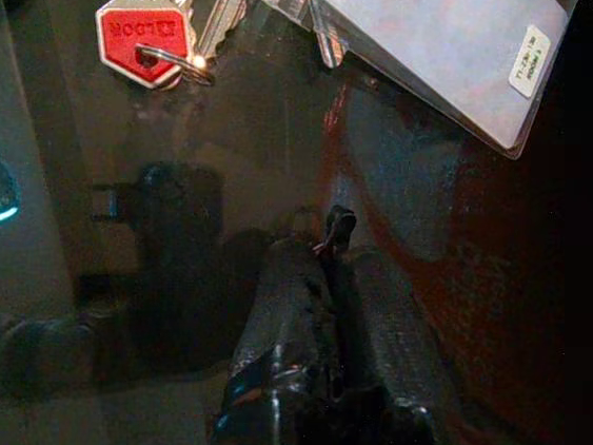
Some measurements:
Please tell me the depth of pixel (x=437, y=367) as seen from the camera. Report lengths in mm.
About 62 mm.
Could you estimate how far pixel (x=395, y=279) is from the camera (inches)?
About 3.2 in.
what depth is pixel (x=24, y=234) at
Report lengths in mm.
About 98 mm.
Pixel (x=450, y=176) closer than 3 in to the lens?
Nope.
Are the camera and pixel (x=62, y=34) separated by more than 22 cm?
Nope.
